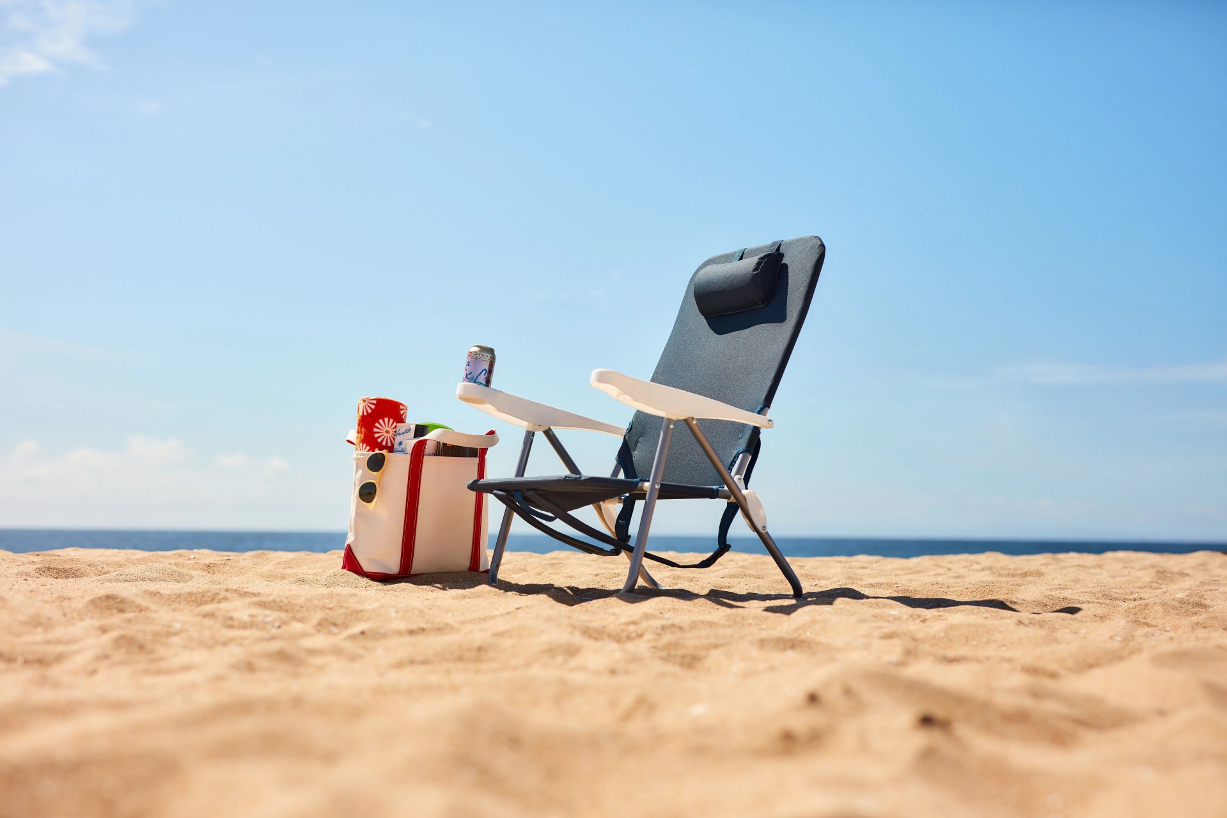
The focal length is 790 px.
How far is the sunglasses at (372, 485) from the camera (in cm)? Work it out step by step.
Edges: (379, 451), (364, 503)
Actual size: about 22.2 cm
Apparent size = sqrt((379 - 364)^2 + (503 - 451)^2) = 54 px
Distance = focal length * actual size / apparent size = 790 * 22.2 / 54 = 324.8 cm
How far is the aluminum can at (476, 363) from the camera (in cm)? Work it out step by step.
Edges: (483, 345), (476, 384)
Actual size: about 15.6 cm
Apparent size = sqrt((483 - 476)^2 + (384 - 345)^2) = 40 px
Distance = focal length * actual size / apparent size = 790 * 15.6 / 40 = 308.1 cm
